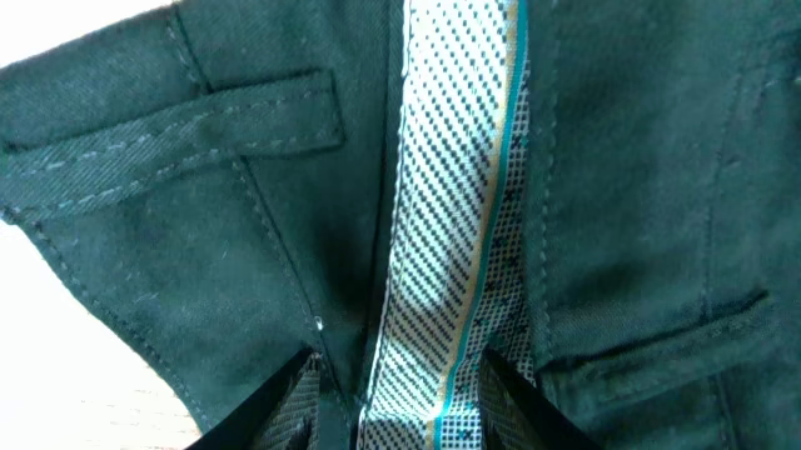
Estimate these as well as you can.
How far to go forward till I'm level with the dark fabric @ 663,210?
roughly 0.021 m
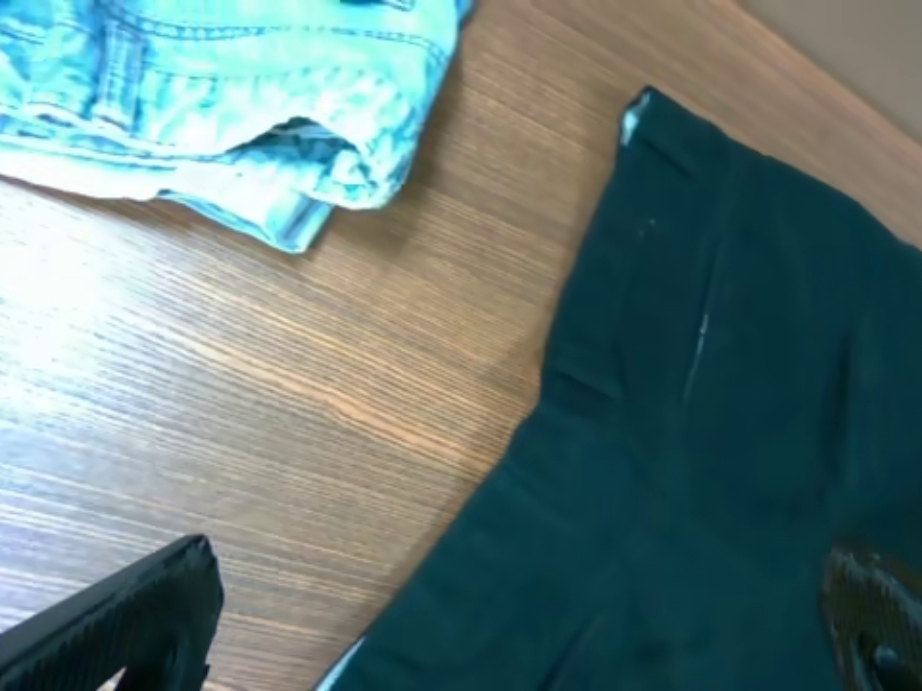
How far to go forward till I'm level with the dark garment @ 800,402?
roughly 0.285 m
